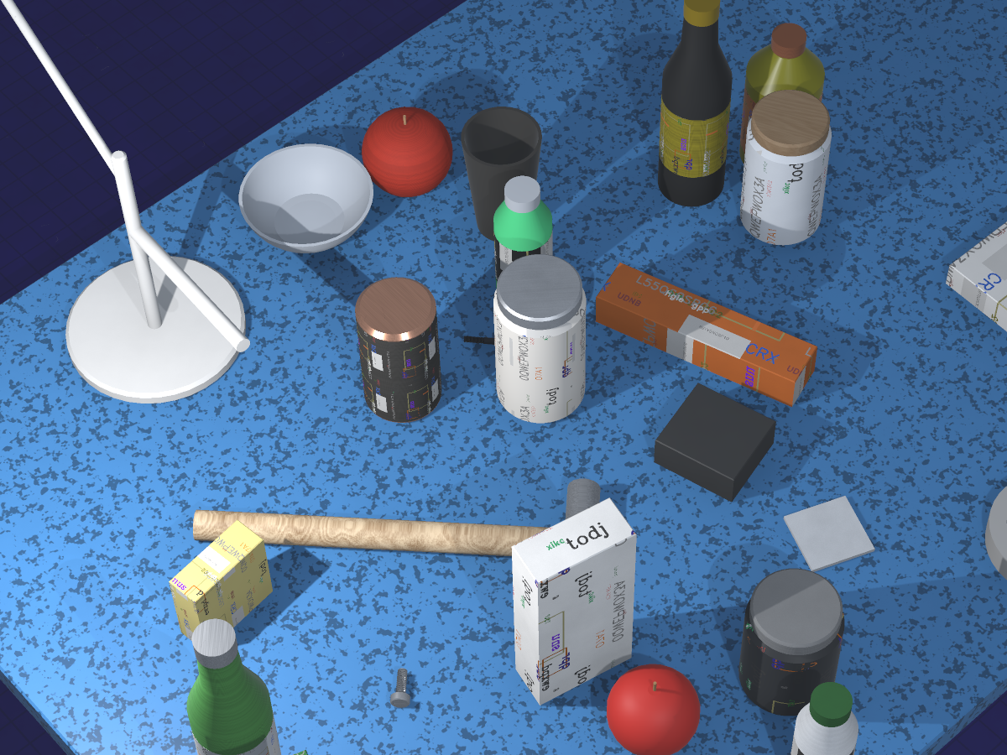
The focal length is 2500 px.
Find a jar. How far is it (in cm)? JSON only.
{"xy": [540, 338], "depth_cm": 200.2}
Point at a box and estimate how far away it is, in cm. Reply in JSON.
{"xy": [222, 580], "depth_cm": 193.4}
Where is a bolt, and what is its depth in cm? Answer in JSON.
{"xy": [400, 692], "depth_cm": 193.8}
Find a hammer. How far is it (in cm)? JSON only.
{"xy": [388, 528], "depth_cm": 201.5}
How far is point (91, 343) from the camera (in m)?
2.146
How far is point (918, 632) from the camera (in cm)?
197.8
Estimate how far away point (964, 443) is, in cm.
208.4
